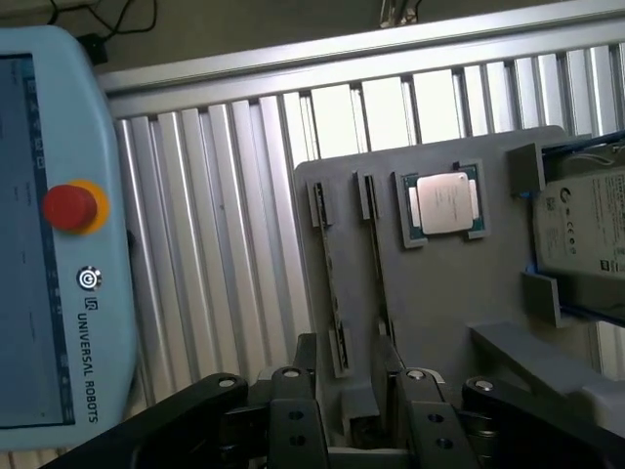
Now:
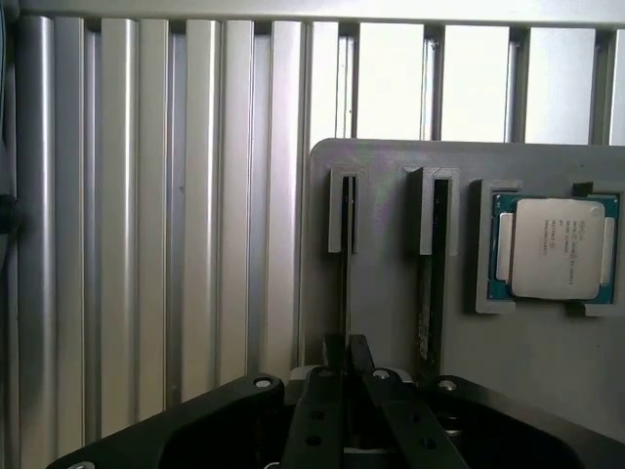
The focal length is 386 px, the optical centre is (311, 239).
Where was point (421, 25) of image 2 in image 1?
[347, 85]
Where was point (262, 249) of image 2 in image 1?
[276, 234]
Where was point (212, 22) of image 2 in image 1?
[223, 105]
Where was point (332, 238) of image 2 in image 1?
[314, 219]
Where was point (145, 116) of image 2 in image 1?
[193, 167]
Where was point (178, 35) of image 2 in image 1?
[203, 114]
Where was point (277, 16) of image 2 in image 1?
[261, 94]
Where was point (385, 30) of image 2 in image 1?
[326, 91]
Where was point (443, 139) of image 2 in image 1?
[372, 149]
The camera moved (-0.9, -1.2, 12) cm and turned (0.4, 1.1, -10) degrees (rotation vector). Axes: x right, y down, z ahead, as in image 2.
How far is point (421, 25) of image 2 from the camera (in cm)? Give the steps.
In image 1: (347, 85)
Lens distortion: small
With the camera's turn undone = (347, 85) rotated by (-0.4, -1.1, 10) degrees = (365, 96)
Disparity in y = 96 - 25 = 71 px
Pixels from centre = 96 - 239 = -143 px
Depth = (focal length * move down - pixels from centre * move ahead) / disparity = (386 * (-1.2) - (-143) * 12) / 71 = (-463.2 - (-1716)) / 71 = 1252.8 / 71 = 17.6 cm
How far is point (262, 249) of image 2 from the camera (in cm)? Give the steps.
In image 1: (276, 234)
Lens distortion: small
With the camera's turn undone = (276, 234) rotated by (-0.4, -1.1, 10) degrees = (270, 230)
Disparity in y = 230 - 249 = -19 px
Pixels from centre = 230 - 239 = -9 px
Depth = (focal length * move down - pixels from centre * move ahead) / disparity = (386 * (-1.2) - (-9) * 12) / (-19) = (-463.2 - (-108)) / (-19) = -355.2 / (-19) = 18.7 cm
